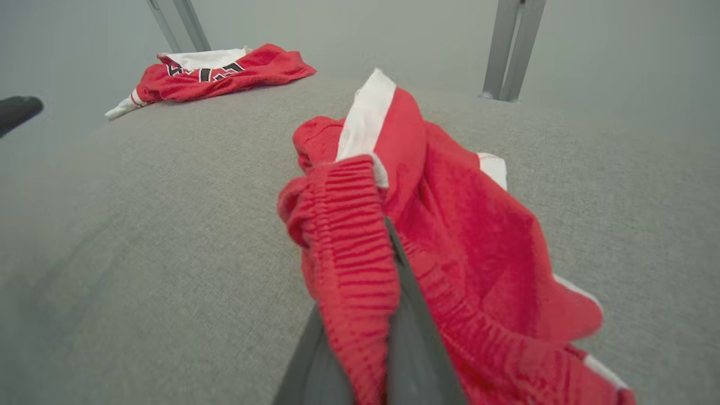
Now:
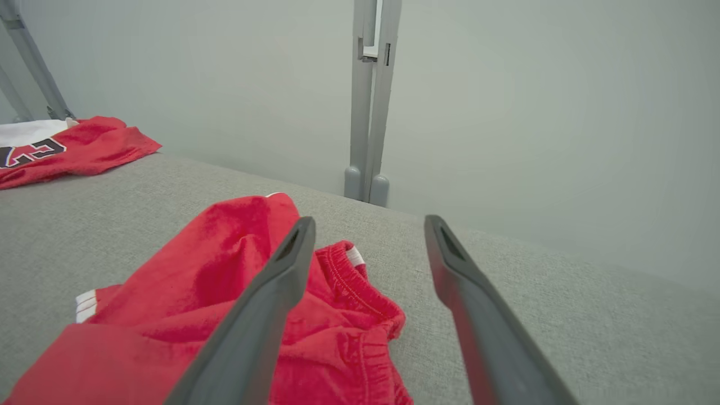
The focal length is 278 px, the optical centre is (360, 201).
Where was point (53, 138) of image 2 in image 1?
[237, 63]
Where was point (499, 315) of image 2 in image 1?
on the gripper
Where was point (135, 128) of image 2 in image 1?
[297, 52]
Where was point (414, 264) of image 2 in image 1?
[617, 143]
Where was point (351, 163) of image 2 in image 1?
[484, 89]
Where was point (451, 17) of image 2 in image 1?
out of view
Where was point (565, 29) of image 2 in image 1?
out of view
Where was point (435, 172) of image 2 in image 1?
[590, 92]
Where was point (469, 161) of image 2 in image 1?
[638, 75]
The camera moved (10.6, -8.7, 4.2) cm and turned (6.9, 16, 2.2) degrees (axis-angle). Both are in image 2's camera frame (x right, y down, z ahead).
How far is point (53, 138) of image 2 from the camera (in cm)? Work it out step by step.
Match in image 1: (237, 63)
Lens distortion: too large to triangulate
Estimated depth ≈ 40.2 cm
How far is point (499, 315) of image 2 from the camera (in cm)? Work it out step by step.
Match in image 1: it moves with the camera, so can't triangulate
Estimated depth ≈ 6.5 cm
